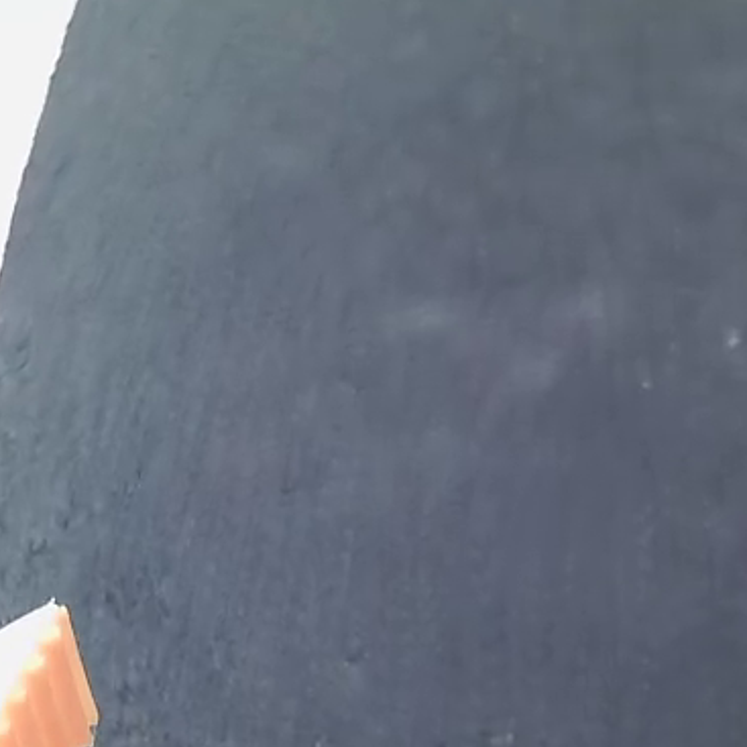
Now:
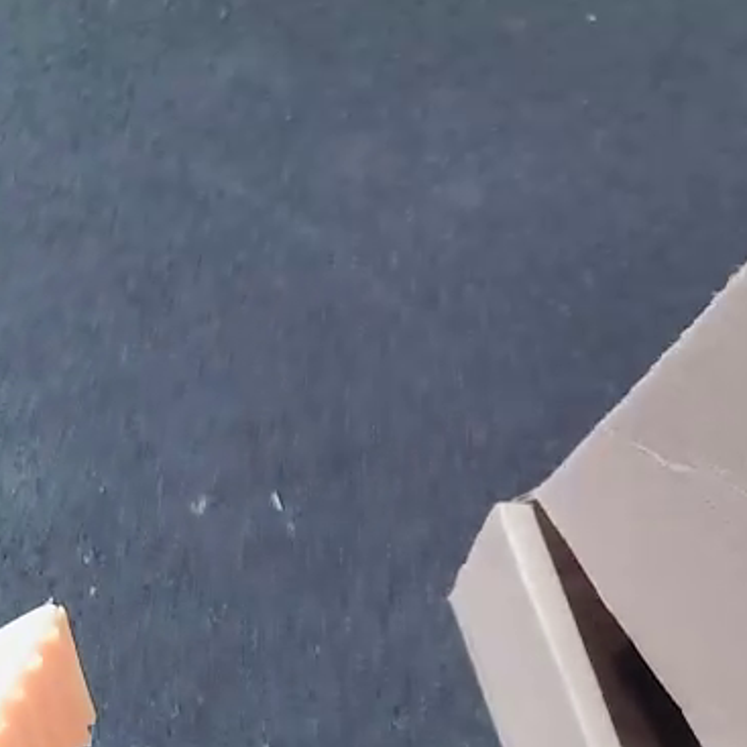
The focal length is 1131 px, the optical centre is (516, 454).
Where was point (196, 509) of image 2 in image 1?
[729, 346]
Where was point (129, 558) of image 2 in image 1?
[677, 374]
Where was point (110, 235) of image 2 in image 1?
[661, 171]
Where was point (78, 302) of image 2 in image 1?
[638, 209]
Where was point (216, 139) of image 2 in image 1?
[734, 122]
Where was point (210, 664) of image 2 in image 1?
[734, 449]
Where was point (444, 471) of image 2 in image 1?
out of view
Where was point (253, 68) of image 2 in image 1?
out of view
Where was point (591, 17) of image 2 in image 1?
out of view
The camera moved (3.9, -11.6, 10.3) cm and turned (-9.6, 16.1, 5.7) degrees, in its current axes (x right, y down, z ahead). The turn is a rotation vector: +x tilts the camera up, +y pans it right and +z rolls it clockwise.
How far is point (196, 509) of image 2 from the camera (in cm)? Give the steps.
In image 1: (729, 346)
Lens distortion: too large to triangulate
Estimated depth ≈ 27.2 cm
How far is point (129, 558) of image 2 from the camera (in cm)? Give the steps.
In image 1: (677, 374)
Lens distortion: too large to triangulate
Estimated depth ≈ 26.5 cm
